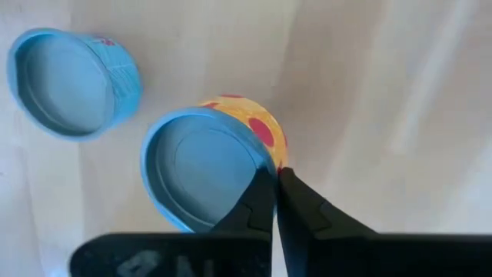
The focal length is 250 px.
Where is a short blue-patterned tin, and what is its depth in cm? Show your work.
Location: (75, 85)
Endpoints: (64, 138), (81, 34)
Apparent size = √((81 − 64)² + (138 − 34)²) = 105 px
Real size ≈ 6.3 cm
Depth = focal length × real size ÷ apparent size = 250 × 6.3 ÷ 105 = 15.0 cm
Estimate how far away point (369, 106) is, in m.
0.16
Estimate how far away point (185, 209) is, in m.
0.13
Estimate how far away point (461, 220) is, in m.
0.18
